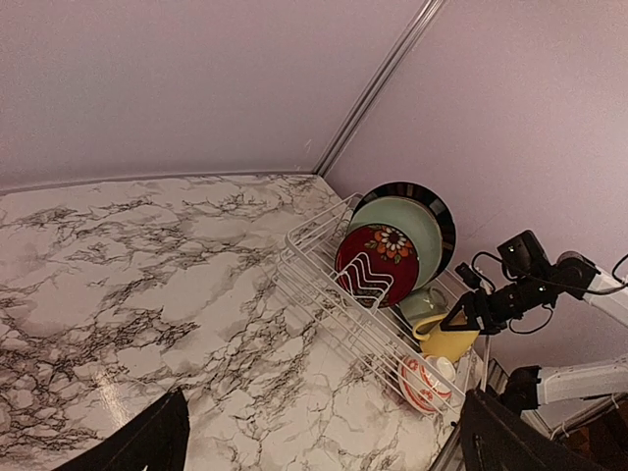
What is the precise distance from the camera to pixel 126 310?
1.243 ft

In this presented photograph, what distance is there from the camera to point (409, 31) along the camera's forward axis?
0.726 metres

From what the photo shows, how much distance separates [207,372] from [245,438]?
0.097m

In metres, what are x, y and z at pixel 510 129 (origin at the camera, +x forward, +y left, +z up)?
(0.644, -0.436, 0.259)

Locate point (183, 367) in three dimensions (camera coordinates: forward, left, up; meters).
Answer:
(0.371, 0.171, -0.157)

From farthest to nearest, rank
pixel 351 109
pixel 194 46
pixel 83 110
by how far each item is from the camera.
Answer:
pixel 351 109 → pixel 194 46 → pixel 83 110

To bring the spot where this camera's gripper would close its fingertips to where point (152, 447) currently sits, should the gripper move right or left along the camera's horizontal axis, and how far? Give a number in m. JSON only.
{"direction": "left", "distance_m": 0.046}

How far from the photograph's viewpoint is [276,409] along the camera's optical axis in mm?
394

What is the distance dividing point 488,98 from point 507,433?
79.2 centimetres

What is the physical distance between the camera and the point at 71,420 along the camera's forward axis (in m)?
0.247

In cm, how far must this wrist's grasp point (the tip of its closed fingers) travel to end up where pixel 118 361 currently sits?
34.7

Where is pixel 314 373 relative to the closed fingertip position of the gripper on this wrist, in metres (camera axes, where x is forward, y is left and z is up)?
(0.374, 0.010, -0.142)

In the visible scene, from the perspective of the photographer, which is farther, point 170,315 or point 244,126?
point 244,126

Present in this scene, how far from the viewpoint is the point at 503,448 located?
6.4 cm

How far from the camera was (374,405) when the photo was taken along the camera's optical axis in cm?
47.5

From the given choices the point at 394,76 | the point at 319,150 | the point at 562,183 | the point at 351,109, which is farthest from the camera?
the point at 319,150

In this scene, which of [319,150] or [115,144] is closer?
[115,144]

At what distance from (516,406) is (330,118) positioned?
801 mm

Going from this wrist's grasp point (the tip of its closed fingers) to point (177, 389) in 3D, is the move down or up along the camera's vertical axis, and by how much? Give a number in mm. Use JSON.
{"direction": "down", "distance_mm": 123}

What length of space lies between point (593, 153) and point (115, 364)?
922mm

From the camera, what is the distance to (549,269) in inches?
17.38

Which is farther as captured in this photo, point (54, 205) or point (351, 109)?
point (351, 109)

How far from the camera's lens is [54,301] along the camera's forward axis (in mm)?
323

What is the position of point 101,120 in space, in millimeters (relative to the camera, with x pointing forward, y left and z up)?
(440, 362, 201)

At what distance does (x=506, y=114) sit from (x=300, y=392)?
71.3cm

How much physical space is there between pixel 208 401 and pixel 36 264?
30.0 cm

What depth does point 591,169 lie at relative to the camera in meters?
0.540
